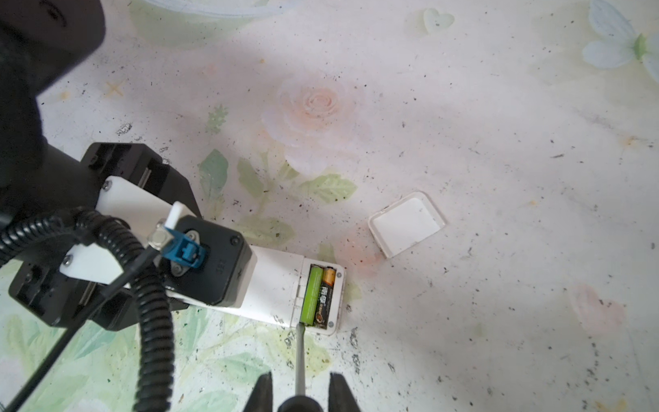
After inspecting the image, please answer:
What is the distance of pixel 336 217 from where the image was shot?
247 mm

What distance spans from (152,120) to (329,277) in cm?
25.1

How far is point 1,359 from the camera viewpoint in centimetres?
20.0

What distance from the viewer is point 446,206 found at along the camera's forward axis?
0.823ft

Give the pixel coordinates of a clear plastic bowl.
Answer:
[209, 0]

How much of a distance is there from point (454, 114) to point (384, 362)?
0.22m

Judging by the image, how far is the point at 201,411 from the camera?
0.619 ft

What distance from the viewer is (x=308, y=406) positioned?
0.258 ft

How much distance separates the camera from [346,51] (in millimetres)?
318

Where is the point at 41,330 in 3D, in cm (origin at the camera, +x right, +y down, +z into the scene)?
(-26.0, 10.3, 20.9)

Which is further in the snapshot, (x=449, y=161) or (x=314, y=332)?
(x=449, y=161)

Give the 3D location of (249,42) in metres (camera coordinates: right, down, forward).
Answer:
(-0.095, -0.176, 0.327)

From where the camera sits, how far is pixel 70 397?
19.0cm

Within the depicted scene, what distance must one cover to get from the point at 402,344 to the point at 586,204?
0.621ft

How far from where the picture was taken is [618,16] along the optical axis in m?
0.33

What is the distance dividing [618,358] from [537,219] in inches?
4.07

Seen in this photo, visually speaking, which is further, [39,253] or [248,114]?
[248,114]

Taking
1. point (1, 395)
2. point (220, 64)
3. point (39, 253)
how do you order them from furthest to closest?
1. point (220, 64)
2. point (1, 395)
3. point (39, 253)
